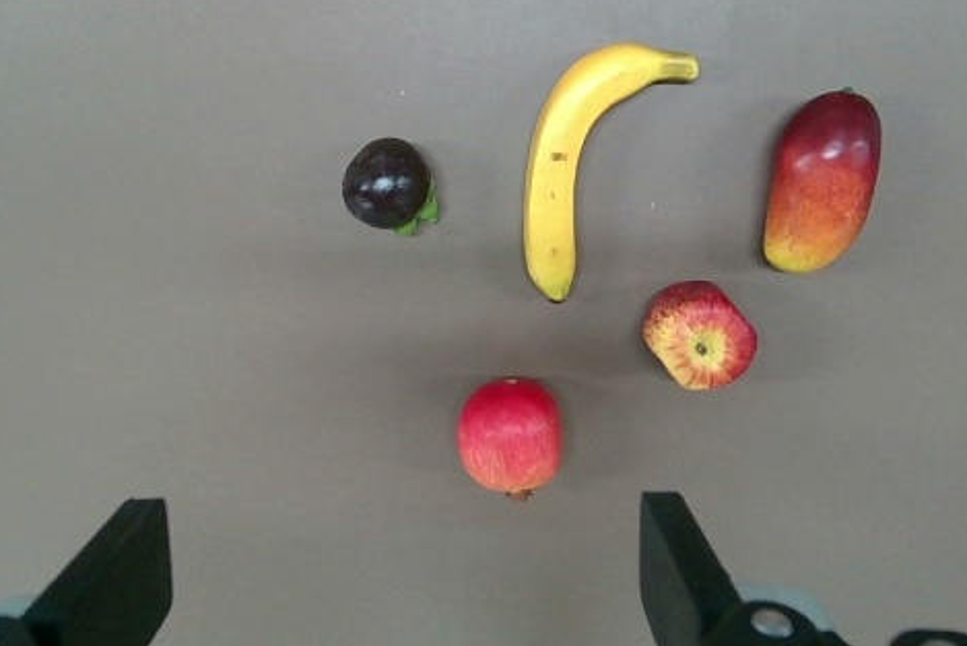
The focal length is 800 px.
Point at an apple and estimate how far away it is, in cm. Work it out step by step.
Pixel: (697, 335)
Opposite edges: (663, 289), (734, 378)
Apparent size = sqrt((734 - 663)^2 + (378 - 289)^2) = 114 px
Physical size: about 7.4 cm
Distance from the camera = focal length * physical size / apparent size = 800 * 7.4 / 114 = 51.9 cm
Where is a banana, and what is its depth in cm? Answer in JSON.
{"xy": [611, 73], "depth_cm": 52.5}
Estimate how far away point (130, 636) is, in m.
0.134
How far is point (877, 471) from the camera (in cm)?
57.9
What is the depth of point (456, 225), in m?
0.587
